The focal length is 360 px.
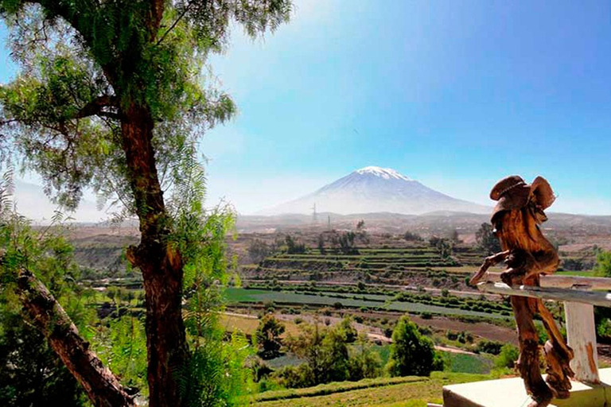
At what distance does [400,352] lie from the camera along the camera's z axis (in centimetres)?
2403

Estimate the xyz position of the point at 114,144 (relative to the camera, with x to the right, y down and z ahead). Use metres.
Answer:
(-1.51, -0.47, 2.82)

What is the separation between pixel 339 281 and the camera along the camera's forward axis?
6197 centimetres

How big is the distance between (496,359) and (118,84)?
96.3 feet

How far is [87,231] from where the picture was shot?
8.98ft

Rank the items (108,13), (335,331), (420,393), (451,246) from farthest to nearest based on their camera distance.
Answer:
(451,246) > (335,331) > (420,393) > (108,13)

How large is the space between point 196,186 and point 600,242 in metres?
67.9

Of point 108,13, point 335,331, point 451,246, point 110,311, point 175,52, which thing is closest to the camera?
point 108,13

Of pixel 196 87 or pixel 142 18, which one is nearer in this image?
pixel 142 18

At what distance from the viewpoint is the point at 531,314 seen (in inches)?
92.6

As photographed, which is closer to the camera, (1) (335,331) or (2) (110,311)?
(2) (110,311)

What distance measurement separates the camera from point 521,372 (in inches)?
90.7

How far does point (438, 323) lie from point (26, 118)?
46.2 meters

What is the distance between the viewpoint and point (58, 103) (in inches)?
95.2

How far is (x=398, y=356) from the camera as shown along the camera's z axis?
2402 cm

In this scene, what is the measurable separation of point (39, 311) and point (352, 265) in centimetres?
6480

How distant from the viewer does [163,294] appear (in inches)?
91.0

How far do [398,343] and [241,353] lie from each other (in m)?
24.4

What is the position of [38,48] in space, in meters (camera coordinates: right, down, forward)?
(-1.96, -1.14, 2.61)

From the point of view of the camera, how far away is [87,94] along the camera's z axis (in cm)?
247

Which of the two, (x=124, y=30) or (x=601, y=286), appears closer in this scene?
(x=124, y=30)

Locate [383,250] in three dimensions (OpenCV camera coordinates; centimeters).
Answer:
(1606, 954, 7281)

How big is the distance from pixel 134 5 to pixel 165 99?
565mm
